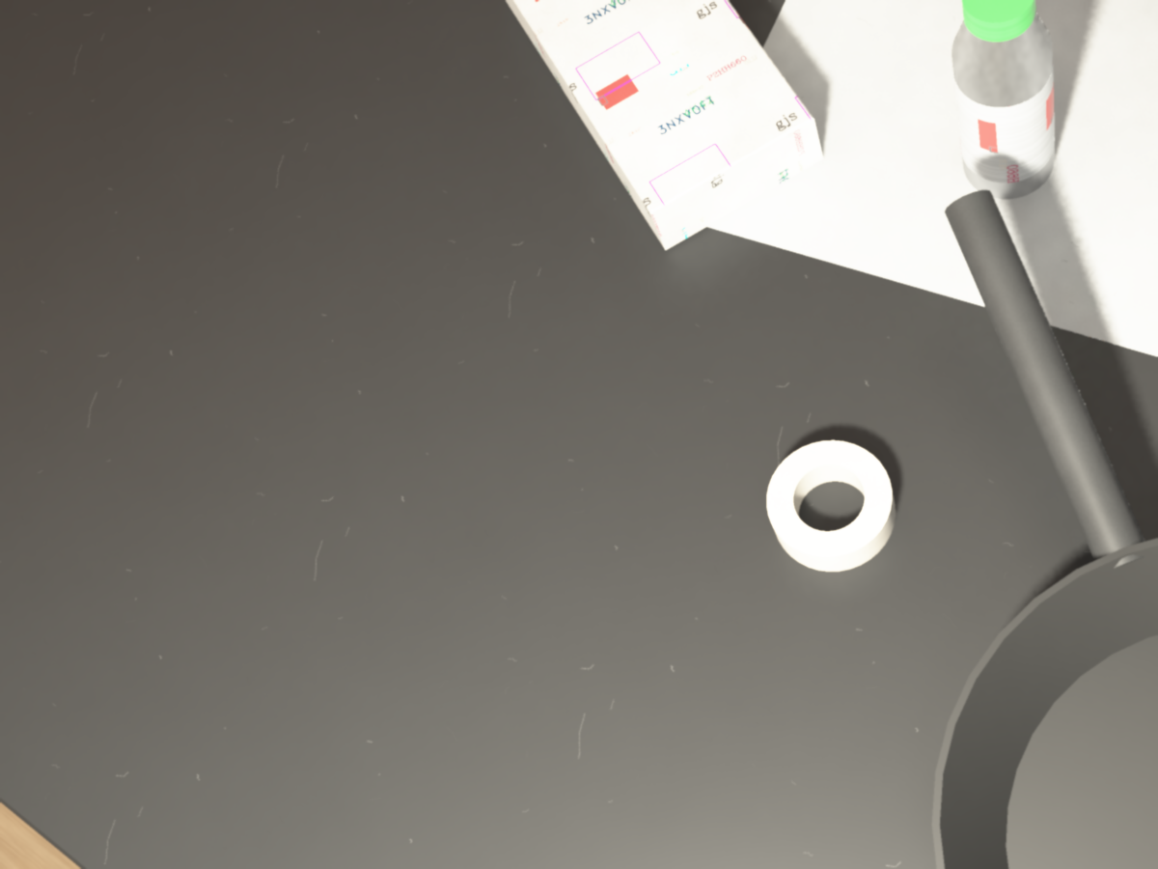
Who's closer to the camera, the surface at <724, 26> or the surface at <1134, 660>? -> surface at <1134, 660>
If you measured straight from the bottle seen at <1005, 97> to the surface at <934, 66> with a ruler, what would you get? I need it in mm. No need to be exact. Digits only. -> 122
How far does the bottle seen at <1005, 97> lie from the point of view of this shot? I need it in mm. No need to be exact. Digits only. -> 799
